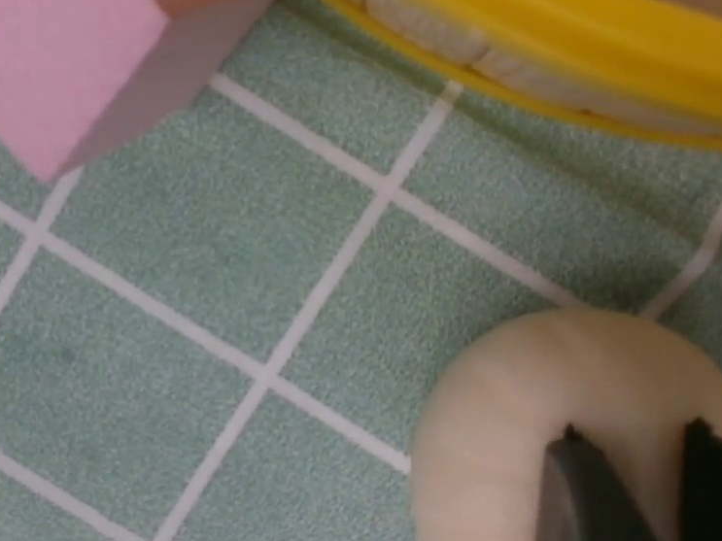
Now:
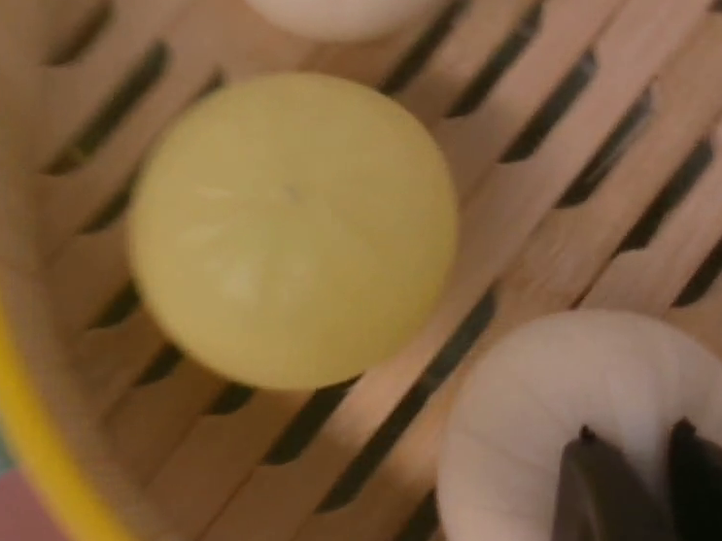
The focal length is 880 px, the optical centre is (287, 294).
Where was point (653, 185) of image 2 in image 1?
out of view
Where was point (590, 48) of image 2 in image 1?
out of view
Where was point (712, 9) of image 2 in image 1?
out of view
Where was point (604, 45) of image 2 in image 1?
out of view
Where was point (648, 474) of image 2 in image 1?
on the gripper
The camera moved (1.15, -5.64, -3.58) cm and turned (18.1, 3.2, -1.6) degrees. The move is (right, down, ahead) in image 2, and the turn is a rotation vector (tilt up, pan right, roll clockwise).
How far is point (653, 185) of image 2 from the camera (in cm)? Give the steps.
Match in image 1: out of view, so can't triangulate
Depth ≈ 18.1 cm
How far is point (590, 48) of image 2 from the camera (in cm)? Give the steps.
Match in image 1: out of view, so can't triangulate
Depth ≈ 19.1 cm
